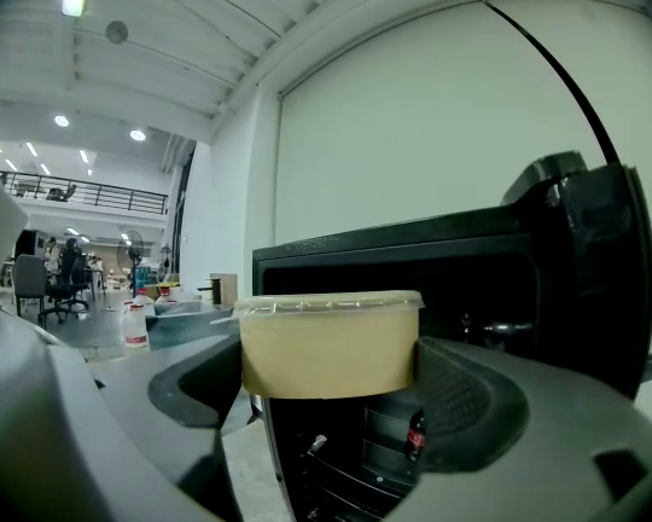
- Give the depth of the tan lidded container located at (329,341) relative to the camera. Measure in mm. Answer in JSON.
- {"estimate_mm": 71}
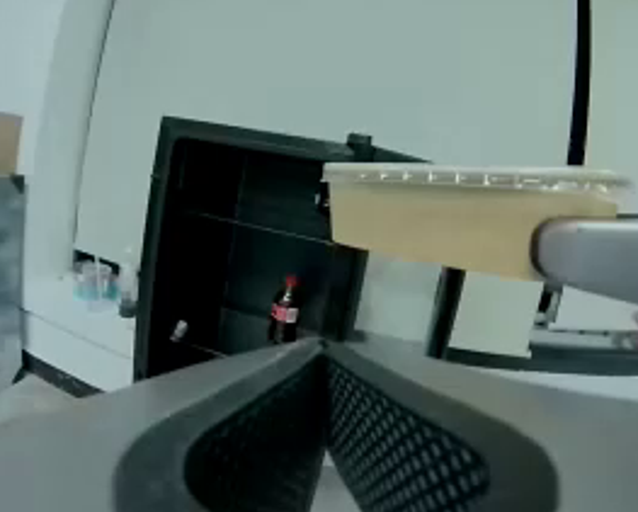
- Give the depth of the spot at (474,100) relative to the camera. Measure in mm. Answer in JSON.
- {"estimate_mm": 982}
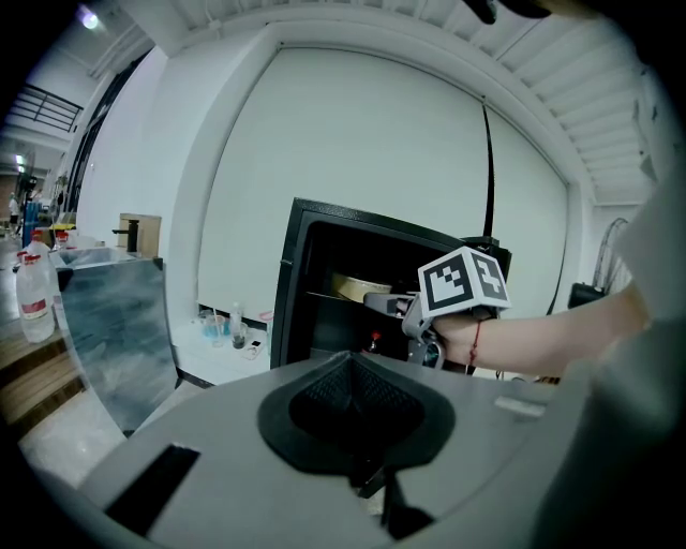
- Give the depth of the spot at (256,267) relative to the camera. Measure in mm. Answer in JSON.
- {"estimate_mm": 791}
